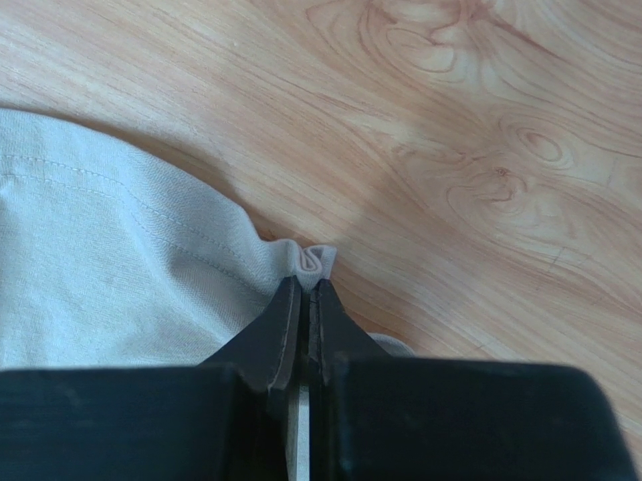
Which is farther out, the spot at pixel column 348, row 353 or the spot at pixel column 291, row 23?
The spot at pixel column 291, row 23 lies farther out.

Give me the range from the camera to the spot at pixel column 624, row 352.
The camera is 16.1 cm from the spot at pixel column 624, row 352.

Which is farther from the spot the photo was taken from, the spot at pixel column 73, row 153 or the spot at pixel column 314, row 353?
The spot at pixel column 73, row 153 is deeper.

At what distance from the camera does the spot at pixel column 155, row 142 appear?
14.0 cm, roughly.

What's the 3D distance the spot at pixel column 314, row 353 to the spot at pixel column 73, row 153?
They're about 11.0 cm apart.

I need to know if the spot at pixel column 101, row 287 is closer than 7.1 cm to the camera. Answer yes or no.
no

